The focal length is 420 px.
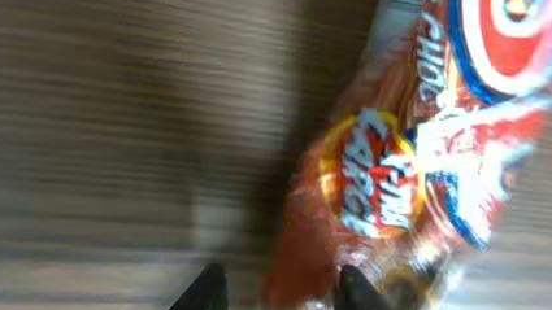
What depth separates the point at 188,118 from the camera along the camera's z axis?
97 mm

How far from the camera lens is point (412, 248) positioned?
110 mm

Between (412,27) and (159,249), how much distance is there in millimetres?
81

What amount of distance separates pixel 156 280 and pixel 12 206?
1.48 inches

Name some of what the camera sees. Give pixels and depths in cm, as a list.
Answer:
- snack bar (438, 147): 10.1 cm

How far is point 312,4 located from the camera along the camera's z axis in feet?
0.315

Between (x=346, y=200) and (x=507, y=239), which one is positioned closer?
(x=346, y=200)

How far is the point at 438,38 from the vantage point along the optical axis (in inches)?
3.69

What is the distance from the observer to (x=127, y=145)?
0.310 ft

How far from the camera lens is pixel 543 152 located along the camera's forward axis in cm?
13.4

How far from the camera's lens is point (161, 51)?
0.090 metres

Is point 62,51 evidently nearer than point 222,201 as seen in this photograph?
Yes

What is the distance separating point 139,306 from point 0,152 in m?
0.050

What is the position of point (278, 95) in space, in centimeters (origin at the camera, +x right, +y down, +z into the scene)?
(0.1, -1.4, 10.1)

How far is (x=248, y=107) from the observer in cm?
10.0

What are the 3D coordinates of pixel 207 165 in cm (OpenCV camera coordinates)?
(-1.6, 0.2, 10.2)

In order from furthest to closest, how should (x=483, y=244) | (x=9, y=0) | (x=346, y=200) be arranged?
(x=483, y=244) > (x=346, y=200) > (x=9, y=0)

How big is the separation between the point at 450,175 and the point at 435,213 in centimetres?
1.0
